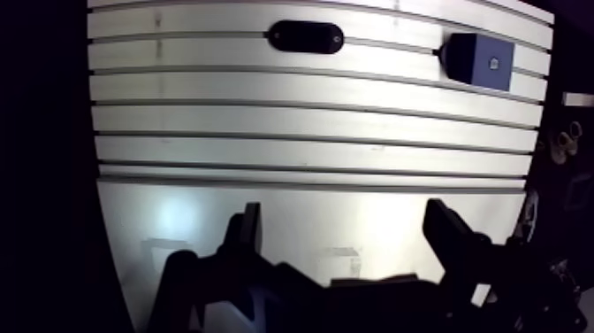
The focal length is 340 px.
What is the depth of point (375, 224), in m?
0.553
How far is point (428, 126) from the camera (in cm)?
50.5
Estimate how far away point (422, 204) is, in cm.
54.5
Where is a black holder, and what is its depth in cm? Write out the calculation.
Position in the image: (305, 37)
Opposite edges: (263, 34), (344, 39)
Span in the image = √((344 - 263)² + (39 - 34)²) = 81 px
Physical span ≈ 11.3 cm
Distance from the camera = focal length × physical span / span in the image = 340 × 11.3 / 81 = 47.4 cm
